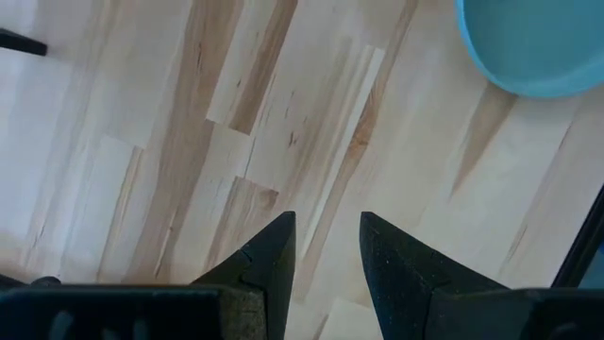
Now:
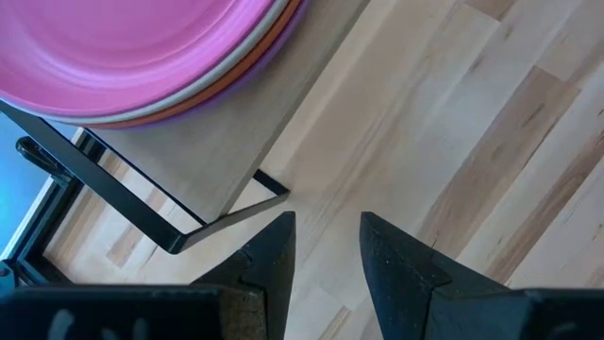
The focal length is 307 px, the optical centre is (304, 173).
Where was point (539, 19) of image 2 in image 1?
out of view
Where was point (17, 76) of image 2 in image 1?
out of view
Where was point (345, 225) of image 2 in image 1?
[113, 64]
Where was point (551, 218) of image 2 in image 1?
[296, 0]
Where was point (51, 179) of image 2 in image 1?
out of view
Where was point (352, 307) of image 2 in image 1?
[143, 144]
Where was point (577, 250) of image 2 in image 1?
[324, 24]
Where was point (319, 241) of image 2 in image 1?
[93, 89]
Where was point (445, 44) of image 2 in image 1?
out of view
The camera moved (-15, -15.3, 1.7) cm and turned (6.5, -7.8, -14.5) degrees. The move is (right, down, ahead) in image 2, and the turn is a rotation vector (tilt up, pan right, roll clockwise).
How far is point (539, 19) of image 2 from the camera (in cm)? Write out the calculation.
Match in image 1: out of view, so can't triangulate
Depth by eye ≈ 26.7 cm
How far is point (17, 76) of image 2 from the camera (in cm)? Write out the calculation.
Match in image 1: out of view, so can't triangulate
Depth by eye ≈ 13.2 cm
